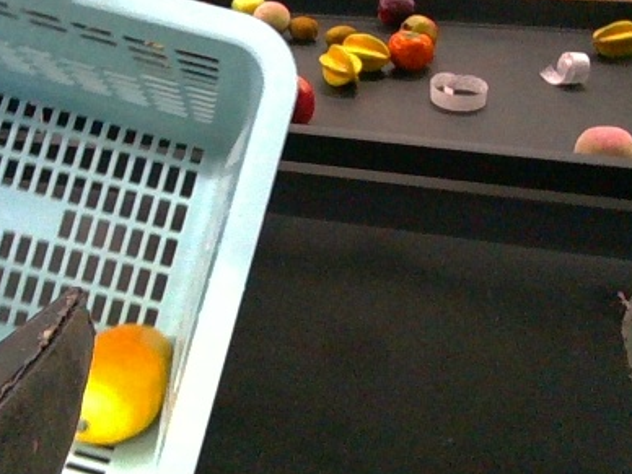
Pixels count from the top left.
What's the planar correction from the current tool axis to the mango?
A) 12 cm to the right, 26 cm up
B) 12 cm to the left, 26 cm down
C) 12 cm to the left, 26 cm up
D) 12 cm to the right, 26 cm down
B
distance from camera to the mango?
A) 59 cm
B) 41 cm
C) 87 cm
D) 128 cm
B
